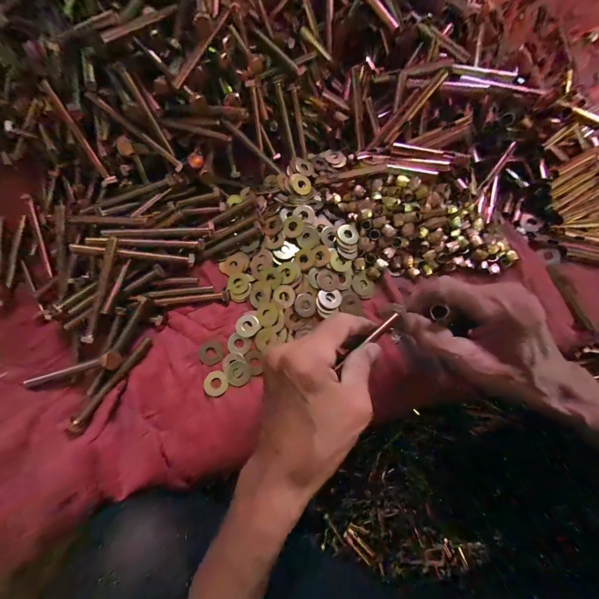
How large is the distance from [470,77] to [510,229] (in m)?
0.175

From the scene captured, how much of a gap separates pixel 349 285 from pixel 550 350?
17.1 cm

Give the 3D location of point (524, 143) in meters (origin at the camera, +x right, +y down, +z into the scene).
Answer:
(0.262, -0.182, 0.311)

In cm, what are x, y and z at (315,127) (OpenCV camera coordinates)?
(2.0, -22.0, 34.2)

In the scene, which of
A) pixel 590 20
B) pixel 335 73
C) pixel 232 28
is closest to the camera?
pixel 232 28

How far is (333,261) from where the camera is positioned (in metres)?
0.293

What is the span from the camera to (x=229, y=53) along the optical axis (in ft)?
0.891

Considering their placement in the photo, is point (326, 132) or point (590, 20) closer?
point (326, 132)

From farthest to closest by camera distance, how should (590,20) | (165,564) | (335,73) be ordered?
(590,20)
(335,73)
(165,564)

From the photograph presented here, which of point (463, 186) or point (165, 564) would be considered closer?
point (165, 564)

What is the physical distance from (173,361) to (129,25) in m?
0.336

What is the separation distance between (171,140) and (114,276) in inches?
6.39

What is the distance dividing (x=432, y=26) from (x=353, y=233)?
24.9 centimetres

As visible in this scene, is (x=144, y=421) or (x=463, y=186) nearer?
(x=144, y=421)

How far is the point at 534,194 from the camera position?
0.321m

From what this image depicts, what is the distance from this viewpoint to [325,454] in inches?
6.37

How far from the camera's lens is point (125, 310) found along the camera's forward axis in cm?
26.9

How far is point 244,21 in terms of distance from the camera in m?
0.287

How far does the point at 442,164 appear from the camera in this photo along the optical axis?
0.963ft

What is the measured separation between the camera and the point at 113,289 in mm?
264

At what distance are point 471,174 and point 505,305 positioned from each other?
0.698 ft

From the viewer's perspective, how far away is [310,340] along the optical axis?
17.6cm

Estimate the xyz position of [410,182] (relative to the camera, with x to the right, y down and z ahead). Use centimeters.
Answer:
(12.3, -13.0, 29.7)
